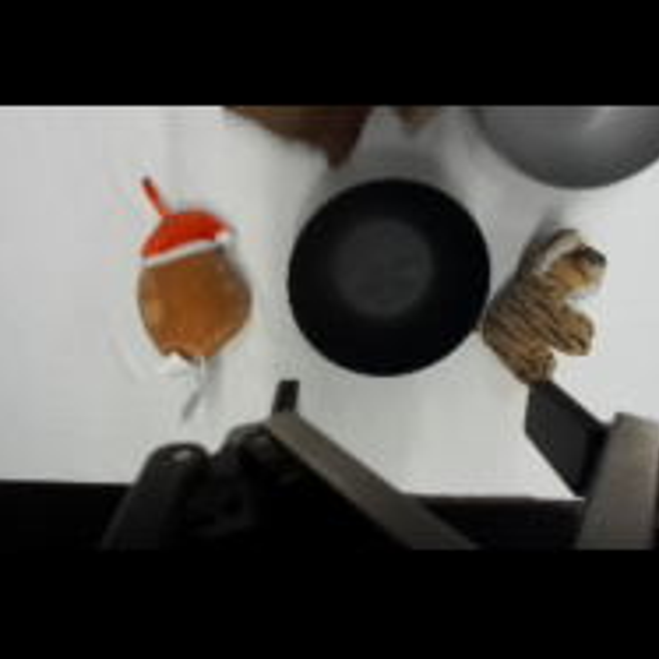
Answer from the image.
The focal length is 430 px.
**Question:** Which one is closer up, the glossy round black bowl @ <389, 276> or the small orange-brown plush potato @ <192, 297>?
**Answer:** the small orange-brown plush potato

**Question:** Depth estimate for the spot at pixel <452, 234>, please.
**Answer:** 38.4 centimetres

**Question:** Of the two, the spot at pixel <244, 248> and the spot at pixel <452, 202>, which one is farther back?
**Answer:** the spot at pixel <244, 248>

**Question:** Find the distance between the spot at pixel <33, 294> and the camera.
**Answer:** 44.6 centimetres

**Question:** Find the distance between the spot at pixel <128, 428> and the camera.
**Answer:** 49.8 centimetres

